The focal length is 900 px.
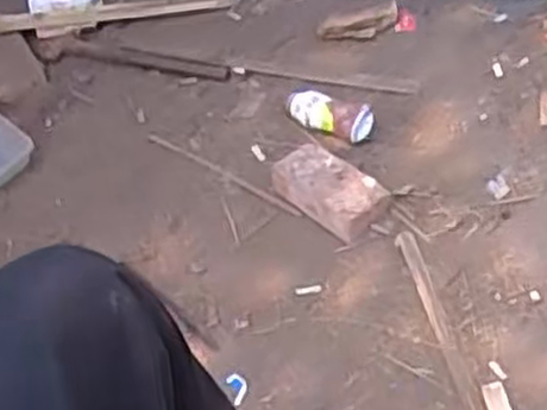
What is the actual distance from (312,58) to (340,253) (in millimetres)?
452

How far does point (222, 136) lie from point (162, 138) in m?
0.096

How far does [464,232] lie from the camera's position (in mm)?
1183

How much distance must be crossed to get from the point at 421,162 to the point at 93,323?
2.923ft

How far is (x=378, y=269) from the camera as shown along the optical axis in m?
1.149

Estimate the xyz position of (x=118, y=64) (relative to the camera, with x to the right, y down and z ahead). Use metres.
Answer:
(-0.260, -0.238, 1.542)

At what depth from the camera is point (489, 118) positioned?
133.0cm

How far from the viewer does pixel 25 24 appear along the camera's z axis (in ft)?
5.138

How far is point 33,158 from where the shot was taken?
1.343 m

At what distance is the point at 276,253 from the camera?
1190 millimetres

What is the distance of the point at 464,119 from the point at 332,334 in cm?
43.2

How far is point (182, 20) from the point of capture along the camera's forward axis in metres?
1.612

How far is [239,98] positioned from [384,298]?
0.450 metres

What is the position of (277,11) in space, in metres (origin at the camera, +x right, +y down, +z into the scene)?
(0.010, -0.346, 1.609)

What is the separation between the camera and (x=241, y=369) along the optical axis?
107.6 cm

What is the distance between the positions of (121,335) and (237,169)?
2.875 ft

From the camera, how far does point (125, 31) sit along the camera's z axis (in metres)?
1.597

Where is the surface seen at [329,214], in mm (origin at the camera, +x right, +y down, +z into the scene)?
(75, 12, 1171)
